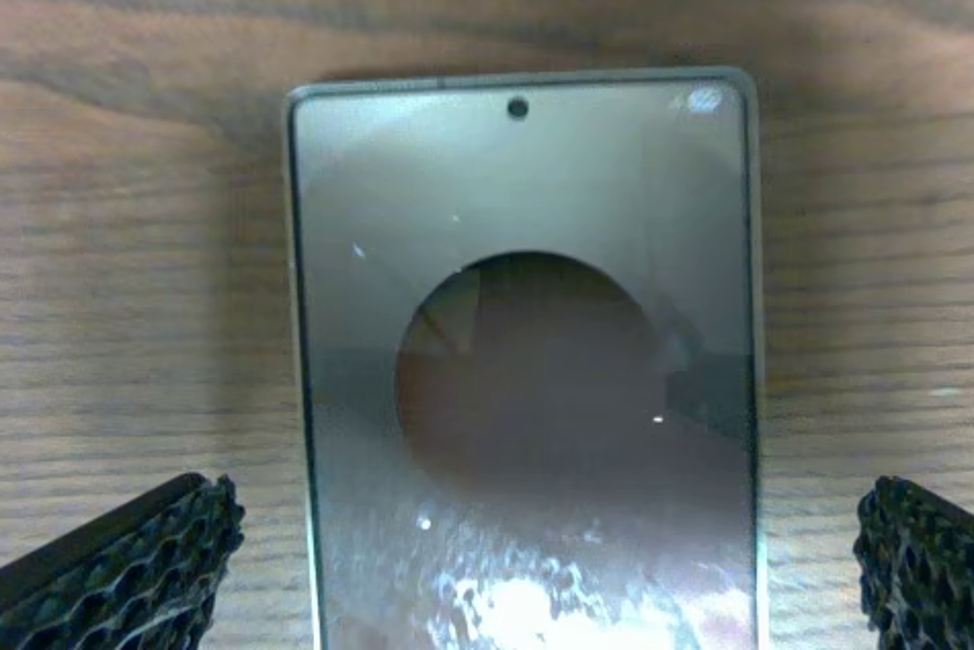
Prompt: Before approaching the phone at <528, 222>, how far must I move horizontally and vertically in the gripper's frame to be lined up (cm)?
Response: 0.3 centimetres to the left, then 3.3 centimetres up

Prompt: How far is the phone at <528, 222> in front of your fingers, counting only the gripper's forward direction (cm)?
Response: 3.1 centimetres

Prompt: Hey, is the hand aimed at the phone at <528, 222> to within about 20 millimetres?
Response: no

